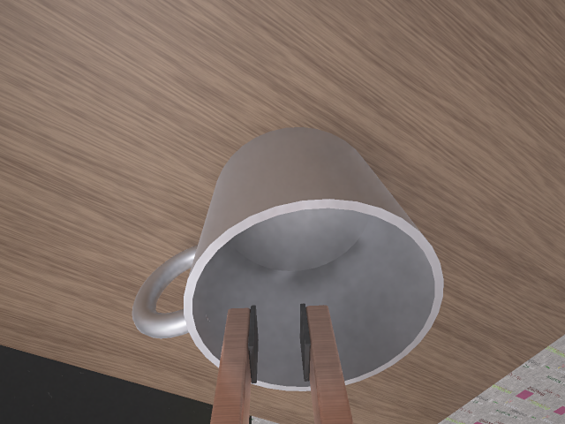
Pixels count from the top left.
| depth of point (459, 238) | 20.2 centimetres |
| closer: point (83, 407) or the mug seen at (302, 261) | the mug seen at (302, 261) |
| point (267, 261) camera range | 19.7 centimetres |
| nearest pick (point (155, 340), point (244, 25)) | point (244, 25) |
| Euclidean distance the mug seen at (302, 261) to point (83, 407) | 52.2 centimetres |
